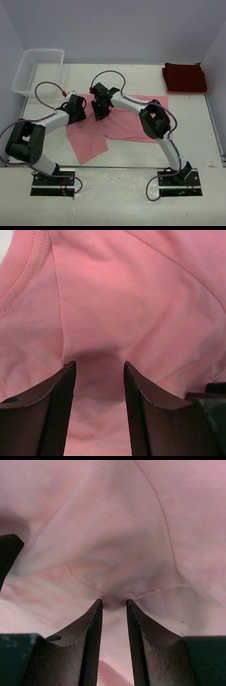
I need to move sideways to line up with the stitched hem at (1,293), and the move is 71mm left.
